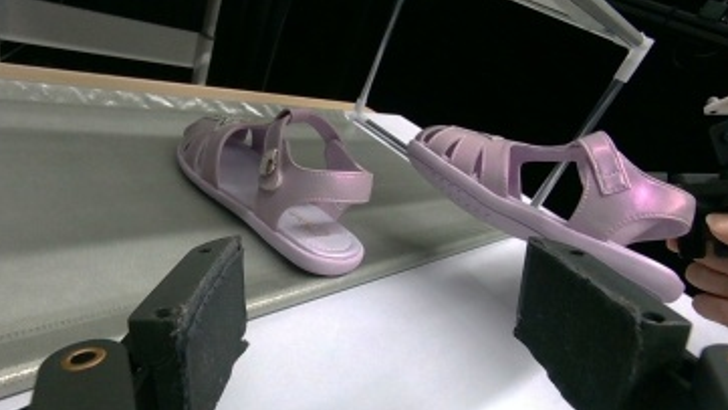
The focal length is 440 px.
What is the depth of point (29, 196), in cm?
23.4
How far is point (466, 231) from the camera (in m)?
0.399
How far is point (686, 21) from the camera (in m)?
1.046
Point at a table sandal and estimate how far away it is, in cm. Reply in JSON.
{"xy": [289, 200], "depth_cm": 24.6}
